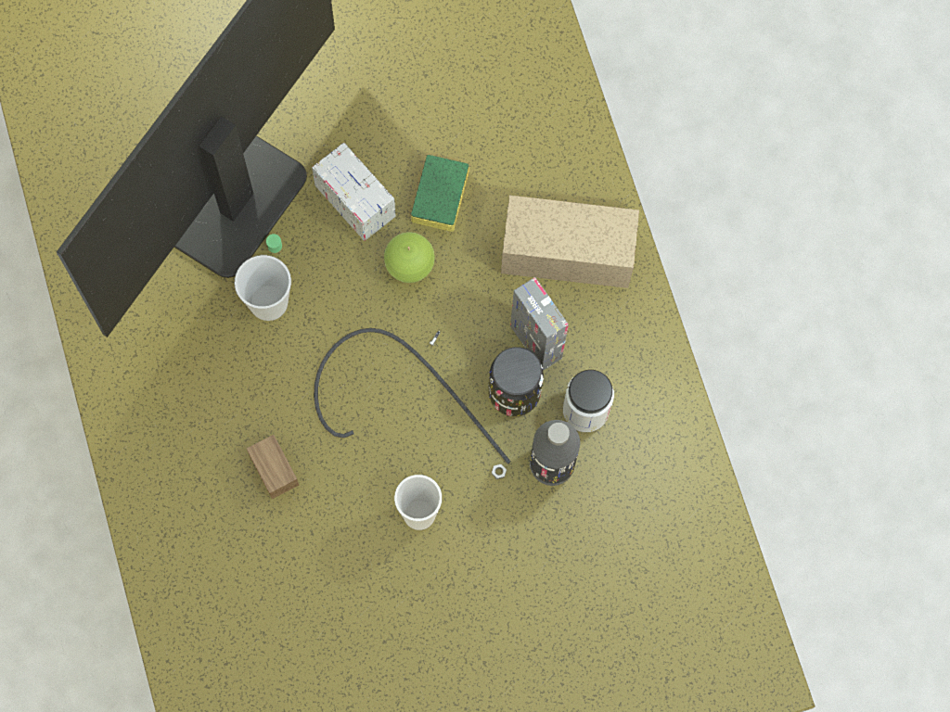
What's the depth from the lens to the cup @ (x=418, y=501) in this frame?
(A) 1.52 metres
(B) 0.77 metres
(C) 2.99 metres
C
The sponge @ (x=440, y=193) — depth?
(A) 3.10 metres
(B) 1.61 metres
A
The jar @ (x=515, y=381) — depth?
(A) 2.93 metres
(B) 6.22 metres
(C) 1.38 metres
A
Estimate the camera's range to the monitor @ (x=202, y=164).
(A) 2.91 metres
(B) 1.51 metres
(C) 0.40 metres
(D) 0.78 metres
A
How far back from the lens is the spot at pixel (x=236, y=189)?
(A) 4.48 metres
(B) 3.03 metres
B
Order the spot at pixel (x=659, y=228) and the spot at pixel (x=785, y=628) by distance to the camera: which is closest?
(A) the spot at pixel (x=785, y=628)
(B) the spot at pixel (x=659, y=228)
A
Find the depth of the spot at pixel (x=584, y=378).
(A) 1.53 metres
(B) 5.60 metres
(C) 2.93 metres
C
